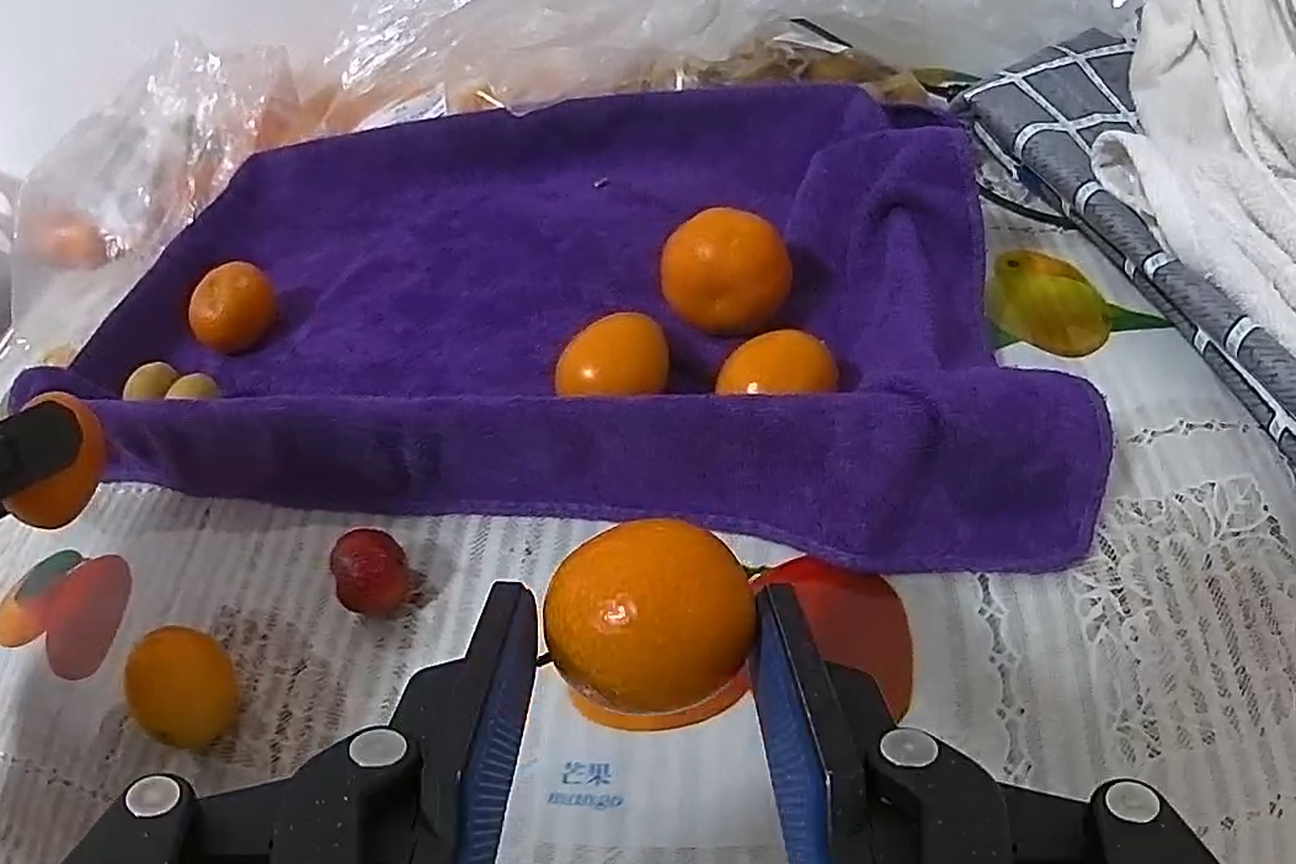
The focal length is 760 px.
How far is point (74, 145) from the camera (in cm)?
34.6
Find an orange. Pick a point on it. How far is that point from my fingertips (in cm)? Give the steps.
Where the fingertips would meet: at (649, 620), depth ≈ 12.9 cm
Orange: at (726, 265), depth ≈ 23.2 cm
Ahead = object depth - fingertip depth = 23.2 - 12.9 = 10.3 cm
Right of the fingertips ≈ 2.5 cm
Down from the fingertips ≈ -8.2 cm
Distance = √(ahead² + right² + down²) = √(10.3² + 2.5² + (-8.2)²) = 13.4 cm
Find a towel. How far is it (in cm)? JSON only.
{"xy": [432, 260], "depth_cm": 31.9}
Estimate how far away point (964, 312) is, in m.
0.217
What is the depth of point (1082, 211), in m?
0.250
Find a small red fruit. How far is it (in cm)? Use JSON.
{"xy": [371, 565], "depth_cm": 19.1}
